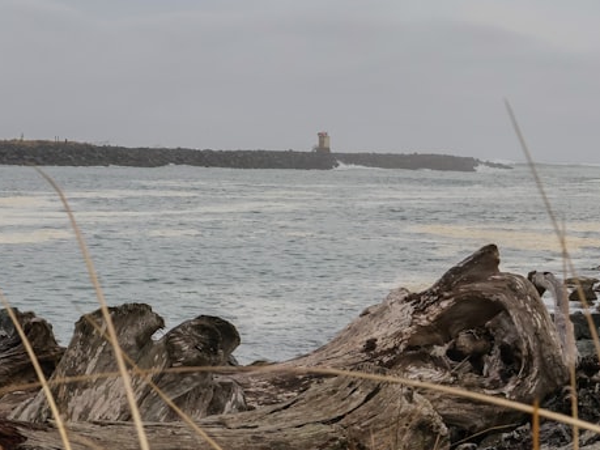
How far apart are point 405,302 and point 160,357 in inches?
63.4

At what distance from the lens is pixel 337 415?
366 cm

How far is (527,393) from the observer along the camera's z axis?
18.6 ft

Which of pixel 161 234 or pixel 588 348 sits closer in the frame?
pixel 588 348

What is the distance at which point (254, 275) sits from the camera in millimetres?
19749

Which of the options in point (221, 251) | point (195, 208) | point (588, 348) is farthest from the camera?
point (195, 208)

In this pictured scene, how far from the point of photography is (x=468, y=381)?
18.4 feet

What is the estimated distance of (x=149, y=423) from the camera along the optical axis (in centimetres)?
318

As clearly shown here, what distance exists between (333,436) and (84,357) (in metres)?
2.18

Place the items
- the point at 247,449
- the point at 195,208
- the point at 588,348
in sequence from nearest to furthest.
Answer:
the point at 247,449, the point at 588,348, the point at 195,208

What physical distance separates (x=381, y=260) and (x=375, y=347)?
17708 mm

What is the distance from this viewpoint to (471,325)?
5.93 metres

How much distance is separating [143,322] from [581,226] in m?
33.1

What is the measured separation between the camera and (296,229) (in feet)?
110

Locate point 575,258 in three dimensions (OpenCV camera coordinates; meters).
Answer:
(6.77, 0.83, 23.88)

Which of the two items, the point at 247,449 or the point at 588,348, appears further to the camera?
the point at 588,348

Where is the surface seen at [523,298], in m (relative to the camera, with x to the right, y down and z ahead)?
(1.33, 0.44, 5.78)

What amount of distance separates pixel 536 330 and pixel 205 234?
24514 mm

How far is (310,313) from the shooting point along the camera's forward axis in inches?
593

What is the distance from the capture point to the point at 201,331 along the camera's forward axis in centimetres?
555

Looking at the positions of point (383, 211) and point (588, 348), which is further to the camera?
point (383, 211)

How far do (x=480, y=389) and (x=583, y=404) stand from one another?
1.92 feet

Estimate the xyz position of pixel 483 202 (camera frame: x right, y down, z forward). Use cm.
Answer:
(1096, -136, 5812)
